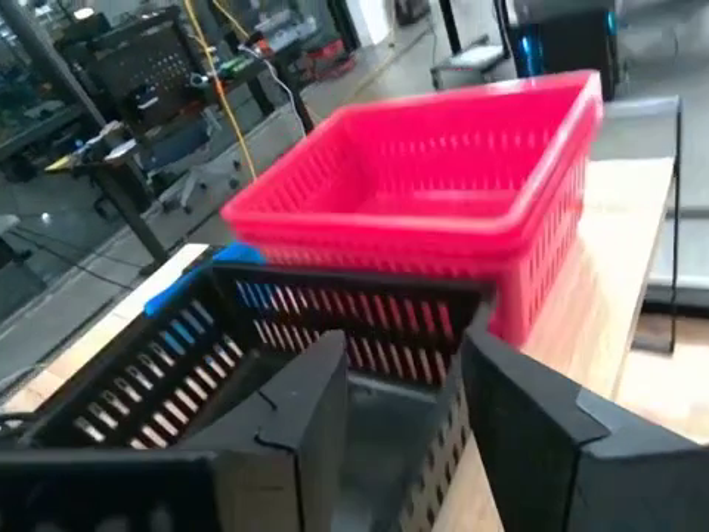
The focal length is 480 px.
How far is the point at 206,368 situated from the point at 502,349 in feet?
0.580

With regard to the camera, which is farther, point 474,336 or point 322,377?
point 474,336

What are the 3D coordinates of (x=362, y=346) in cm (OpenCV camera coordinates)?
(0.4, 3.4, 20.6)

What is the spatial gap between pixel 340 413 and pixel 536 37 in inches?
109.75

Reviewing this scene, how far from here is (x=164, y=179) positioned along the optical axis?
3327mm

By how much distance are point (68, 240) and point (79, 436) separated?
11.345 ft

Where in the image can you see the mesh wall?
[437,448]

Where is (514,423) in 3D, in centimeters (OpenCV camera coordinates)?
(2.6, 2.6, 7.8)

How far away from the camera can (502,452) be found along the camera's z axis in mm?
82

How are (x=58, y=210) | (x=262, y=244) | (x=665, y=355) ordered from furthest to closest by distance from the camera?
(x=58, y=210), (x=665, y=355), (x=262, y=244)

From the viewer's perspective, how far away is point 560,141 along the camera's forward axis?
16.9cm

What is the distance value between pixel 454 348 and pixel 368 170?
158 mm

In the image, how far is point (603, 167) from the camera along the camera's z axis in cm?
27.4

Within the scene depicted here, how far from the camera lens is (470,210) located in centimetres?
26.4

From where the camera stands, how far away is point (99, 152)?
2.482 m

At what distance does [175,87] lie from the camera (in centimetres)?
248.6

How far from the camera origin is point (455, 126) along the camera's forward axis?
0.256 m

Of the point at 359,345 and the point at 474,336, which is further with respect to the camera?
the point at 359,345
